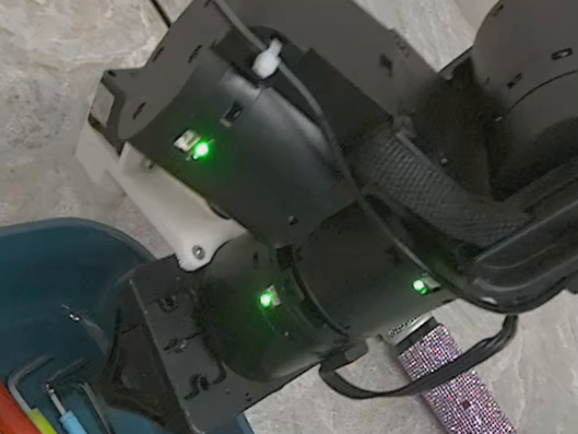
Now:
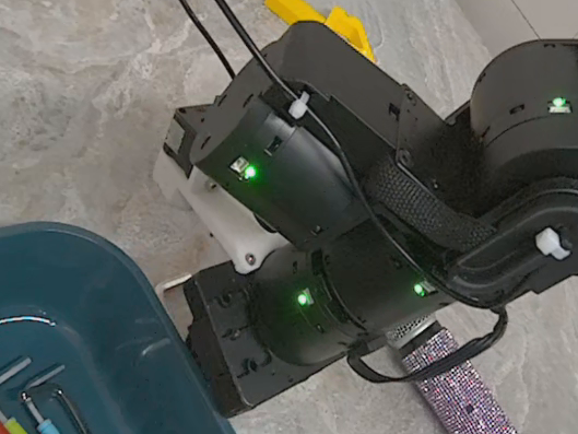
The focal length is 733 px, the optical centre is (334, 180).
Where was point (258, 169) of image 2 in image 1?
moved
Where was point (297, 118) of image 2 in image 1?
moved
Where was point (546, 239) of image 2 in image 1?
moved
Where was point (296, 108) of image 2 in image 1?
moved
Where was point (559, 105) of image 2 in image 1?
moved
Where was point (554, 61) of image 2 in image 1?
moved
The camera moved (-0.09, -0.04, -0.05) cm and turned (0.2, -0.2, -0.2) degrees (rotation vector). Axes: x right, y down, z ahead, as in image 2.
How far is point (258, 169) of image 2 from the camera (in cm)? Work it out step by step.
Same point in image 1: it moved, so can't triangulate
Depth: about 28.6 cm
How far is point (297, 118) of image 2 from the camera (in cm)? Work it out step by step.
Same point in image 1: it moved, so can't triangulate
Depth: about 27.6 cm
